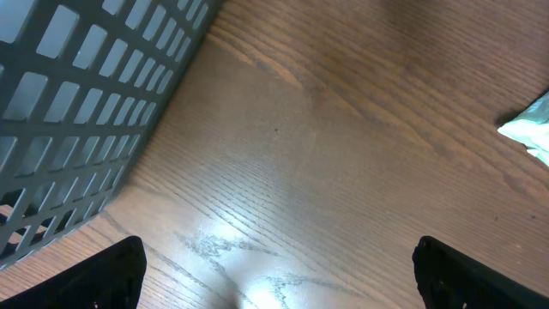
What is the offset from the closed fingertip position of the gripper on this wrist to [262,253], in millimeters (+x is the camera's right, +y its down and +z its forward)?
(-15, 81, 230)

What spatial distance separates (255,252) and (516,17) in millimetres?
387

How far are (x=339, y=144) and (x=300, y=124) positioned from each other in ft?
0.16

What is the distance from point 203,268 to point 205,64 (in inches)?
9.44

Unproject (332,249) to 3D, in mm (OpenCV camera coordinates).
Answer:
(64, 108, 319)

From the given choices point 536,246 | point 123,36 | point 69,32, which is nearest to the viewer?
point 69,32

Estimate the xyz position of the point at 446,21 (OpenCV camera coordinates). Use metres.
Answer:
(0.187, -0.147, 0.302)

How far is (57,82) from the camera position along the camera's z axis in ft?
0.49

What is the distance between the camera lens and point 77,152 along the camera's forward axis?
19.9 cm

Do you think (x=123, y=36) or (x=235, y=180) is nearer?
(x=123, y=36)

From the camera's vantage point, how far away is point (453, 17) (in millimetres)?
302

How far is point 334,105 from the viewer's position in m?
0.31

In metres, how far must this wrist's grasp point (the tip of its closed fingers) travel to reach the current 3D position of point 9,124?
0.15

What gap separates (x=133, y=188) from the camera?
33.3 cm

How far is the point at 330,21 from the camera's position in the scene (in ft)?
1.02

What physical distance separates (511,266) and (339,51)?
0.30 m

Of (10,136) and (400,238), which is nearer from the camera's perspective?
(10,136)

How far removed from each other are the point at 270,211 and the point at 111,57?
0.714 ft

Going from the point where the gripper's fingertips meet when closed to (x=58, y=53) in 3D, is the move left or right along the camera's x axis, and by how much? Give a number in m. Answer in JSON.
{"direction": "left", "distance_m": 0.110}

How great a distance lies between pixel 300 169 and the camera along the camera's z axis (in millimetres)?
319

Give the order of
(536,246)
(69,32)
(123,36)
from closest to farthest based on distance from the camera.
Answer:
(69,32), (123,36), (536,246)

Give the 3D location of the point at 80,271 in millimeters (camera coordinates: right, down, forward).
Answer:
(-48, 29, 68)

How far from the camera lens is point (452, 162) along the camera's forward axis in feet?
1.00

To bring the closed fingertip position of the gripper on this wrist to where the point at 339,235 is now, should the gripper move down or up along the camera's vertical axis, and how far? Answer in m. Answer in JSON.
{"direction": "down", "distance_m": 0.058}

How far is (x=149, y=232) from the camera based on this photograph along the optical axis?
0.33 metres

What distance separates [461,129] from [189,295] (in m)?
0.37

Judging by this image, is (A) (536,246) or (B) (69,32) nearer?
(B) (69,32)
